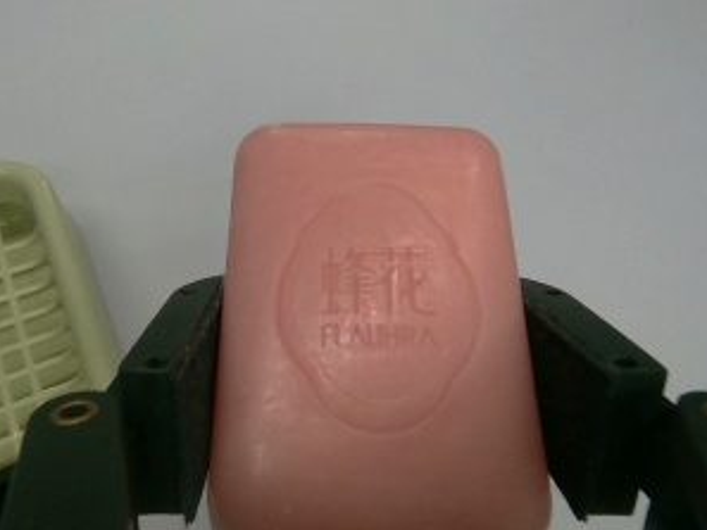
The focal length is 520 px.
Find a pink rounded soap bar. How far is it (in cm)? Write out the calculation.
Location: (377, 345)
Endpoints: (222, 341), (524, 341)
Size in pixels = 524 - 222 = 302 px
True size ≈ 4.5 cm
Depth = focal length · true size / size in pixels = 520 · 4.5 / 302 = 7.7 cm
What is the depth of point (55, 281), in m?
0.167
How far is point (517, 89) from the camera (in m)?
0.273
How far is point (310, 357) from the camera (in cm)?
7.2
